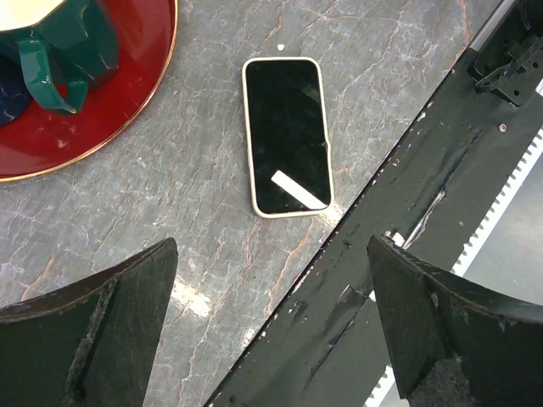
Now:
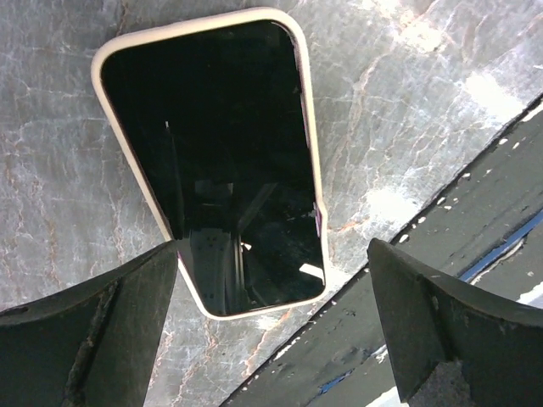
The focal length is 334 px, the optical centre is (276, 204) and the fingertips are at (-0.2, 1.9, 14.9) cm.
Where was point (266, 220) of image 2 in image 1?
[300, 144]
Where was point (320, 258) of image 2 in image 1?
[327, 175]
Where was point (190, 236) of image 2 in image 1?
[260, 147]
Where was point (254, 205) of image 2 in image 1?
[294, 134]
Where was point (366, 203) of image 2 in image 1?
[350, 155]
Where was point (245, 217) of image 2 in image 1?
[289, 140]
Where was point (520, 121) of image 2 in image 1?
[416, 121]
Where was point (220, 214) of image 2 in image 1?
[278, 136]
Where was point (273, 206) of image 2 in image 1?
[303, 136]
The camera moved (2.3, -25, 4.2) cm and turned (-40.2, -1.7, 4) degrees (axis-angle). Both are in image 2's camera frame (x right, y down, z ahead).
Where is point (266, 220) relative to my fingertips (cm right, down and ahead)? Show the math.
Same point in image 1: (300, 144)
Lens distortion: small
Corrected for the turn = (300, 144) rotated by (40.2, 1.7, -4) degrees = (308, -204)
Disparity in y = -204 - 220 = -424 px
Pixels from centre = -204 - 204 = -408 px
Depth = (focal length * move down - pixels from centre * move ahead) / disparity = (334 * (-25) - (-408) * 4.2) / (-424) = (-8350 - (-1713.6)) / (-424) = -6636.4 / (-424) = 15.7 cm
Right of the camera = (x - centre x) * depth / focal length = (266 - 276) * 15.7 / 334 = -0.5 cm
Down from the camera = (y - centre y) * depth / focal length = (220 - 204) * 15.7 / 334 = 0.8 cm
Offset = (right, down, depth) - fingertips = (-0.5, 0.8, 15.7) - (-0.2, 1.9, 14.9) = (-0.3, -1.1, 0.8) cm
Between the fingers? maybe
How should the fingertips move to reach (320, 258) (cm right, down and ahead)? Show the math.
Same point in image 1: (327, 175)
Lens distortion: small
Corrected for the turn = (327, 175) rotated by (40.2, 1.7, -4) degrees = (347, -140)
Disparity in y = -140 - 258 = -398 px
Pixels from centre = -140 - 204 = -344 px
Depth = (focal length * move down - pixels from centre * move ahead) / disparity = (334 * (-25) - (-344) * 4.2) / (-398) = (-8350 - (-1444.8)) / (-398) = -6905.2 / (-398) = 17.3 cm
Right of the camera = (x - centre x) * depth / focal length = (320 - 276) * 17.3 / 334 = 2.3 cm
Down from the camera = (y - centre y) * depth / focal length = (258 - 204) * 17.3 / 334 = 2.8 cm
Offset = (right, down, depth) - fingertips = (2.3, 2.8, 17.3) - (-0.2, 1.9, 14.9) = (2.5, 0.9, 2.4) cm
Between the fingers? no
